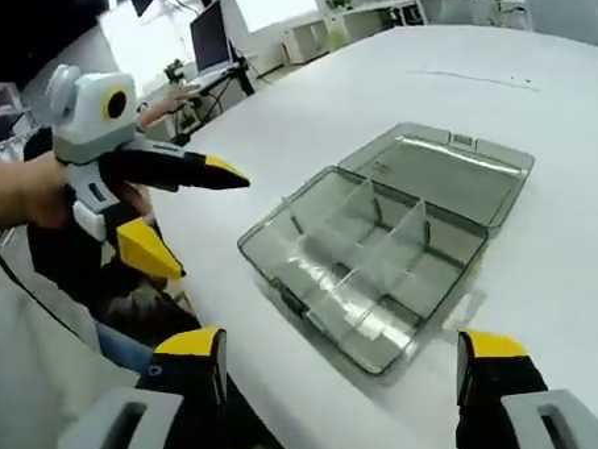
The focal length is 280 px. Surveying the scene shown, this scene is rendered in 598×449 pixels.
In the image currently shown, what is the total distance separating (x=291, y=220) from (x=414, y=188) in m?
0.12

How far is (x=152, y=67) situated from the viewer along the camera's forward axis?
127.56 inches

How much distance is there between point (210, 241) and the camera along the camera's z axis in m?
0.34

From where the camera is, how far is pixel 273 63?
4270 mm

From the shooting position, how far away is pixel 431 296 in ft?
0.59

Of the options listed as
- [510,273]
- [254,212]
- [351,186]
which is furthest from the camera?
[254,212]

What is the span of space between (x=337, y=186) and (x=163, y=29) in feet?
14.76

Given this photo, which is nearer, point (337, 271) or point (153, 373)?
point (153, 373)

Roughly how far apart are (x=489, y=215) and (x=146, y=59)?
4.54m

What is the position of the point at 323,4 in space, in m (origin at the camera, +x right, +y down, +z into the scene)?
(0.320, -4.009, 3.913)

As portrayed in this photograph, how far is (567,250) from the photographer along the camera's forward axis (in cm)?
14.3

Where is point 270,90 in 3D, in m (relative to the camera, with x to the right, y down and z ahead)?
(-0.093, -0.401, 0.766)

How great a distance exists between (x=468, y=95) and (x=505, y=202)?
0.925 feet

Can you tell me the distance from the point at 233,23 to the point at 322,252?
4.83 m

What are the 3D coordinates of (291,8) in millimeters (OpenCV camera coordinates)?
(-246, -3738, 3783)

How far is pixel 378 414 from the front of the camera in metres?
0.14

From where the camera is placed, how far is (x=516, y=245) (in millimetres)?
172

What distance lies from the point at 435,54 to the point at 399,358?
0.71 metres

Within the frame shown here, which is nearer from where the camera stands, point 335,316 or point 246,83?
point 335,316

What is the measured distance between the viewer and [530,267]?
0.15m

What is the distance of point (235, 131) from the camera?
59.9 centimetres

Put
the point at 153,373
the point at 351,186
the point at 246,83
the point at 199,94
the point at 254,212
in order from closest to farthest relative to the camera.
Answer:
the point at 153,373 → the point at 351,186 → the point at 254,212 → the point at 199,94 → the point at 246,83

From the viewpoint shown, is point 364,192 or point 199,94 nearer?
point 364,192
